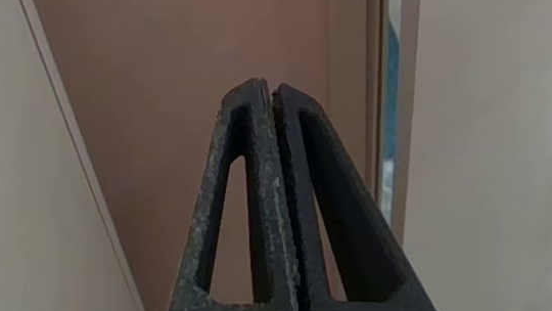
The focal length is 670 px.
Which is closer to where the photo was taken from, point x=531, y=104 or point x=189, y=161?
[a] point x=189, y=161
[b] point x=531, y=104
[b]
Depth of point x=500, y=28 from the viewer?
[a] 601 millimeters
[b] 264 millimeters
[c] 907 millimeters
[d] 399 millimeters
[a]
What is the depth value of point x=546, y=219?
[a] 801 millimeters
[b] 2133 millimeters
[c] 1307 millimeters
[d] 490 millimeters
[a]
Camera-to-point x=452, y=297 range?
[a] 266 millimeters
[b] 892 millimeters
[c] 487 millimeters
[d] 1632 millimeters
[b]
